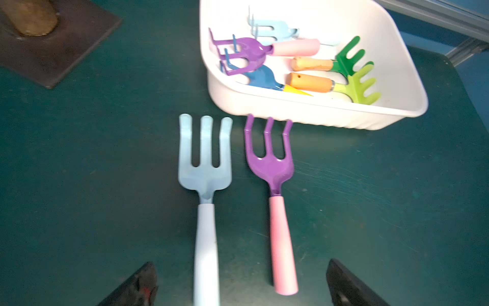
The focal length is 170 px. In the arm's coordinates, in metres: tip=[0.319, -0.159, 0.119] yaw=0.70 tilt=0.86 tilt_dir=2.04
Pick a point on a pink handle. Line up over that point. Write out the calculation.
Pink handle: at (282, 254)
Spot straight below the gripper: (217, 244)
Gap right in the picture ≈ 0.070 m
Gap up in the picture ≈ -0.009 m
Picture right, in the arm's axes = (cos(yaw), sin(yaw)) = (cos(0.70), sin(0.70)) = (0.765, 0.644)
Picture up, in the arm's axes = (-sin(yaw), cos(yaw)) = (-0.644, 0.765)
Move = gap right × picture right + gap up × picture up = 0.070 × (0.765, 0.644) + (-0.009) × (-0.644, 0.765) = (0.059, 0.038) m
New position = tip + move = (0.319, -0.159) + (0.059, 0.038) = (0.378, -0.121) m
Distance to move = √(0.059² + 0.038²) = 0.070 m
Lined up before moving (within 0.02 m)? 0.070 ≥ 0.02, so no
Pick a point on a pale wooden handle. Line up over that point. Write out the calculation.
Pale wooden handle: at (301, 64)
Spot straight below the gripper: (217, 244)
Gap right in the picture ≈ 0.124 m
Gap up in the picture ≈ 0.258 m
Picture right, in the arm's axes = (cos(yaw), sin(yaw)) = (cos(0.70), sin(0.70)) = (0.765, 0.644)
Picture up, in the arm's axes = (-sin(yaw), cos(yaw)) = (-0.644, 0.765)
Move = gap right × picture right + gap up × picture up = 0.124 × (0.765, 0.644) + 0.258 × (-0.644, 0.765) = (-0.071, 0.277) m
New position = tip + move = (0.319, -0.159) + (-0.071, 0.277) = (0.248, 0.118) m
Distance to move = √((-0.071)² + 0.277²) = 0.286 m
Lined up before moving (within 0.02 m)? 0.286 ≥ 0.02, so no
